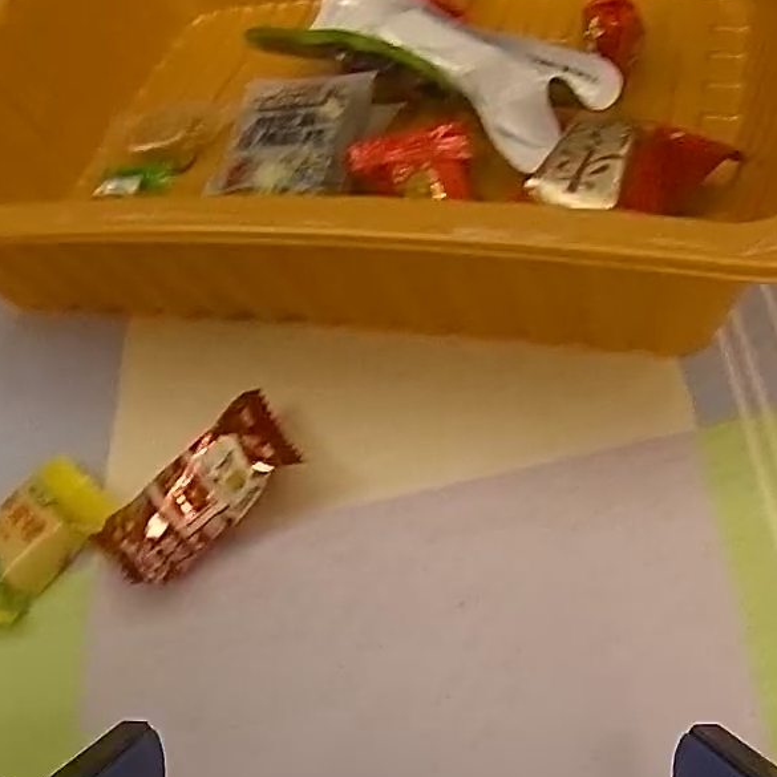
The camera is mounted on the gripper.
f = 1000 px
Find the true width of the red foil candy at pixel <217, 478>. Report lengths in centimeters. around 2.1 centimeters
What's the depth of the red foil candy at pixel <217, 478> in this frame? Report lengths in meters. around 0.222 meters
